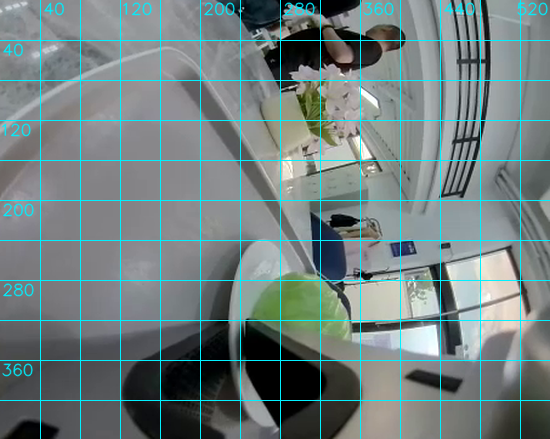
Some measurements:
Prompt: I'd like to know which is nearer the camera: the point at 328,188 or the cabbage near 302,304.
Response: The cabbage near 302,304.

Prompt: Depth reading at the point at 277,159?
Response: 38.1 centimeters.

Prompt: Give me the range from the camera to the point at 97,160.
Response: 5.9 centimeters.

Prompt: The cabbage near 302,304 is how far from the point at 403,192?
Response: 455.3 centimeters.

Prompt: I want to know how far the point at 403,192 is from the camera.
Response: 369.0 centimeters.

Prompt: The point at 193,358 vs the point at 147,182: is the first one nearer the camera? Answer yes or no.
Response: Yes.

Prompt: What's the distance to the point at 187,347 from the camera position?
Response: 6.2 centimeters.

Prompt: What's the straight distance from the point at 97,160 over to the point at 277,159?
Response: 34.7 centimeters.

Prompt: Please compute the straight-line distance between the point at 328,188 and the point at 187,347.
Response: 408.8 centimeters.

